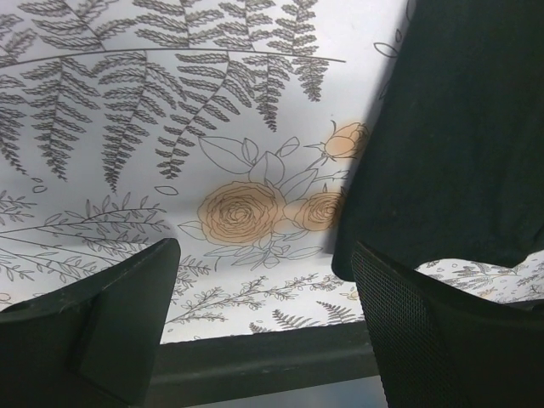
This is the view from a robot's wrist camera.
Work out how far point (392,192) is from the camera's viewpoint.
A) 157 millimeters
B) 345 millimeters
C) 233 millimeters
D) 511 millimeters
A
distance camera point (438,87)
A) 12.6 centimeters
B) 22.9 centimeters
A
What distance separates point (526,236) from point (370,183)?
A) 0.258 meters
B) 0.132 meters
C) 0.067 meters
B
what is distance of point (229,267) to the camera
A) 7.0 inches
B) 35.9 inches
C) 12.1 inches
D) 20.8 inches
A
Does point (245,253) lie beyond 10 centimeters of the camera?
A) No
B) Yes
B
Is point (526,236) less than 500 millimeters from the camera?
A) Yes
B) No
A
